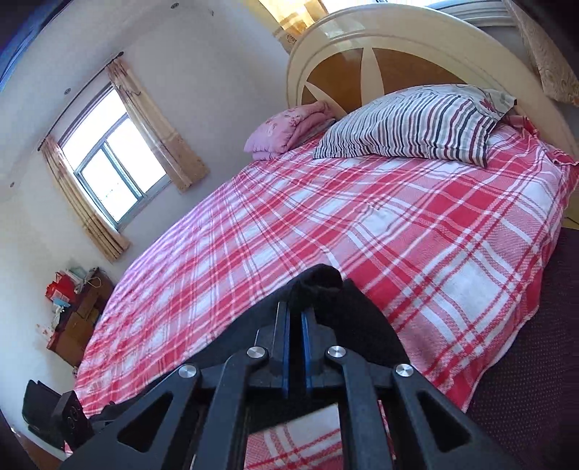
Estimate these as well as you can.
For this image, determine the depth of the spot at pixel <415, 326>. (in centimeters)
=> Close to 14.8 cm.
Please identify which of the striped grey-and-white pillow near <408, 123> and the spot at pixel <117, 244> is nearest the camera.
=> The striped grey-and-white pillow near <408, 123>, it seems.
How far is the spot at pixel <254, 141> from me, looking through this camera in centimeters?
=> Around 126.2 cm.
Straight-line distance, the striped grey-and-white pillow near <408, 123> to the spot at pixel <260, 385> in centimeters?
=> Roughly 49.7 cm in a straight line.
